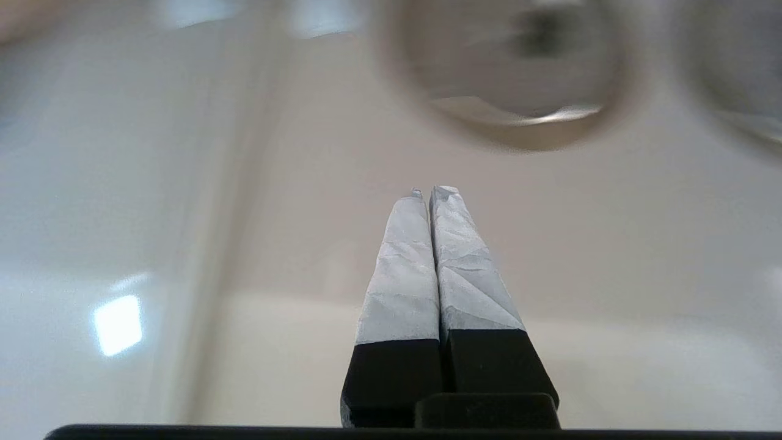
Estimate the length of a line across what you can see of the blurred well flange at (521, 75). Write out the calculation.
Actual span ≈ 25.3 cm
Opposite edges: (409, 75), (624, 75)
Span in the image = 624 − 409 = 215 px
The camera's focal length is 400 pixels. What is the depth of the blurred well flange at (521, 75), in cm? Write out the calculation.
Depth = focal length × actual span / span in the image = 400 × 25.3 / 215 = 47.1 cm
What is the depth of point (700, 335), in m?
0.373
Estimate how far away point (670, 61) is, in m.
0.469
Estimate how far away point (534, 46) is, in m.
0.475
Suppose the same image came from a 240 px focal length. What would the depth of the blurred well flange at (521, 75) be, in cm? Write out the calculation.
Depth = focal length × actual span / span in the image = 240 × 25.3 / 215 = 28.2 cm
